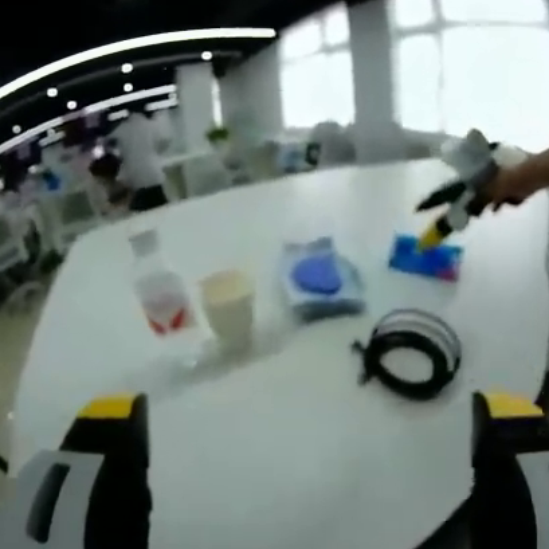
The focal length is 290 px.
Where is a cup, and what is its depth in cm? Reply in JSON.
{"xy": [224, 290], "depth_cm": 32.6}
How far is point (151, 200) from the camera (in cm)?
238.6
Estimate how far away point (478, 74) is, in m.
1.66
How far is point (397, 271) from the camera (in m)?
0.49
